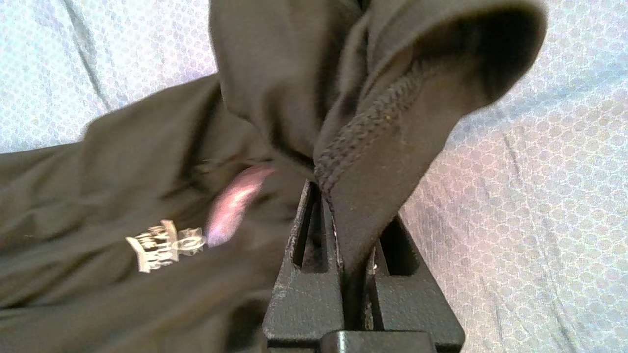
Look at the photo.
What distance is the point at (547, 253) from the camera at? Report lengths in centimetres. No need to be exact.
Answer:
21 cm
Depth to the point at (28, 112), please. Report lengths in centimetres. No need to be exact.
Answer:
28 cm
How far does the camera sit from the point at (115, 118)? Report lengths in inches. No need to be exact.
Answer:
9 in
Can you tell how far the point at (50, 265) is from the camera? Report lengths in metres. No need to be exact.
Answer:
0.24 m
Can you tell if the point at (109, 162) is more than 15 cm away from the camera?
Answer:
yep
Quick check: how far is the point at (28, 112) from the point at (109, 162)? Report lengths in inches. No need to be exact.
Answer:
5 in
